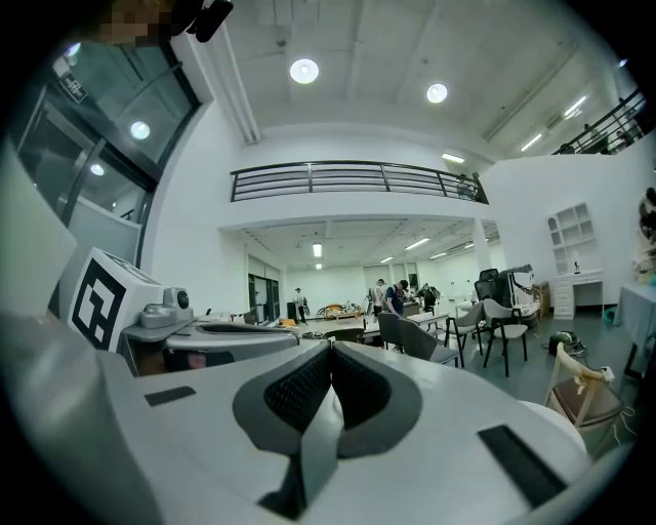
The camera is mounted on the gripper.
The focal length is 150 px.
Q1. Looking at this photo, is the spot at pixel [377, 212] or the spot at pixel [401, 129] farther from where the picture was taken? Reply in plain English.
A1. Between the spot at pixel [377, 212] and the spot at pixel [401, 129], the more distant from the lens is the spot at pixel [401, 129].

Q2. Looking at this photo, is the spot at pixel [222, 299] or the spot at pixel [422, 268] farther from where the picture was taken? Reply in plain English.
A2. Between the spot at pixel [222, 299] and the spot at pixel [422, 268], the more distant from the lens is the spot at pixel [422, 268].

Q3. Looking at this photo, is the spot at pixel [364, 226] or the spot at pixel [370, 335] farther from where the picture was taken? Reply in plain English.
A3. Between the spot at pixel [364, 226] and the spot at pixel [370, 335], the more distant from the lens is the spot at pixel [364, 226].

Q4. What's the depth to the spot at pixel [228, 158]? Reply in plain English.
A4. The estimated depth of the spot at pixel [228, 158] from the camera is 2.82 m.

Q5. The spot at pixel [377, 212] and the spot at pixel [228, 158]: distance? Reply in plain English.
A5. The direct distance between the spot at pixel [377, 212] and the spot at pixel [228, 158] works out to 3.65 m.

Q6. dist the spot at pixel [401, 129] to the spot at pixel [370, 335]? Reply in plain English.
A6. Straight-line distance, the spot at pixel [401, 129] to the spot at pixel [370, 335]: 5.58 m.

